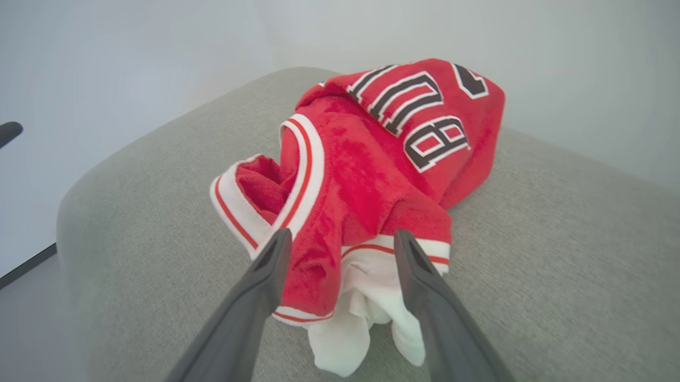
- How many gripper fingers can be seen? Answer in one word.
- Two
- Give me the range from the camera to the garment near (372, 170).
- The camera is 156 mm from the garment near (372, 170).
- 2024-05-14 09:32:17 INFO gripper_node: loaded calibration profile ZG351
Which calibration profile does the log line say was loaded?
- The log says calibration profile ZG351 was loaded.
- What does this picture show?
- It shows a gripper reaching towards a rumpled red and white piece of clothing on a grey cushioned surface.
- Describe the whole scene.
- A crumpled red garment with white trim and dark lettering lies on a grey padded surface, with some white fabric showing at its lower edge. Two dark gripper fingers reach in from the bottom of the photo. The background is pale and plain.
